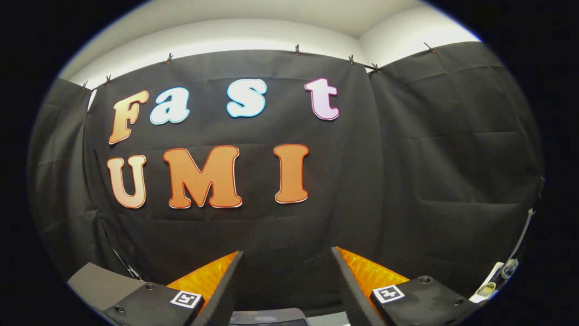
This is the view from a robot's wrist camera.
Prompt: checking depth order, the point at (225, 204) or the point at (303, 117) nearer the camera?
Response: The point at (225, 204).

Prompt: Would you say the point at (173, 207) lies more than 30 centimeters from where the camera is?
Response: Yes.

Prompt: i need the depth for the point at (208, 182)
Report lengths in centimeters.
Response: 79.5 centimeters.

